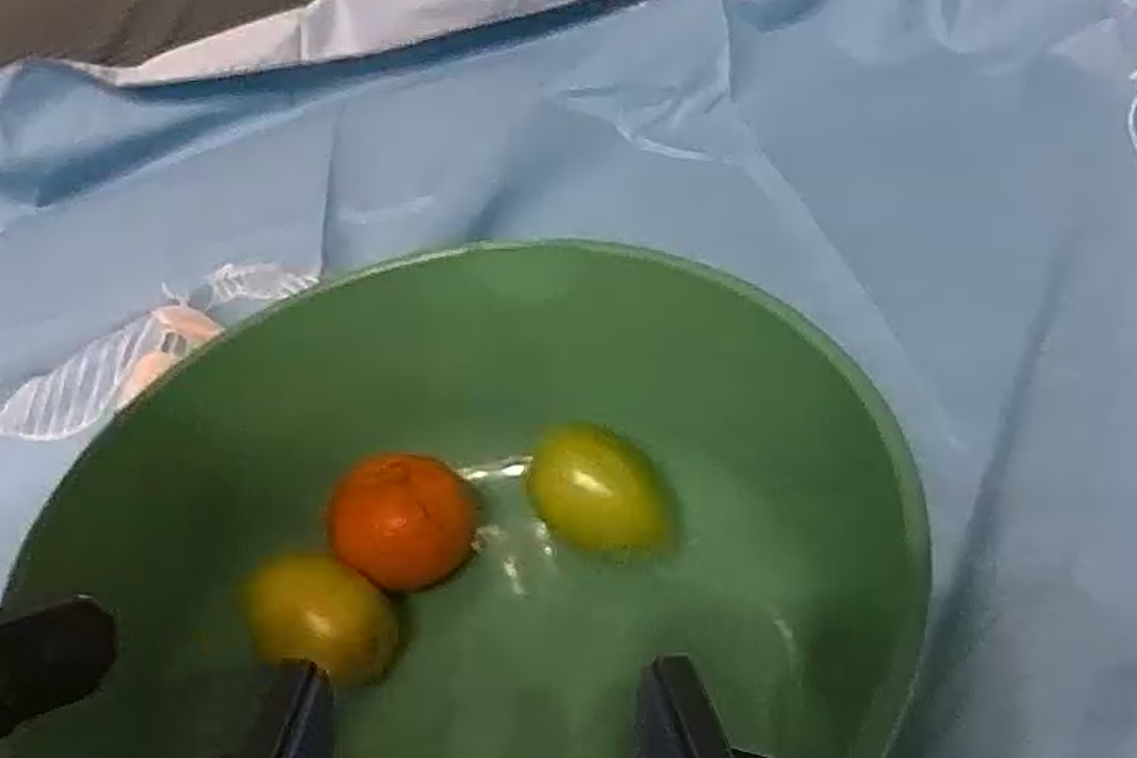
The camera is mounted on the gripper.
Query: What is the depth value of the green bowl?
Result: It's roughly 0.223 m from the lens.
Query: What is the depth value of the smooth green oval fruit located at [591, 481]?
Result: It's roughly 0.251 m from the lens.
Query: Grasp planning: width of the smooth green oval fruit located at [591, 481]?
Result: Just about 0.038 m.
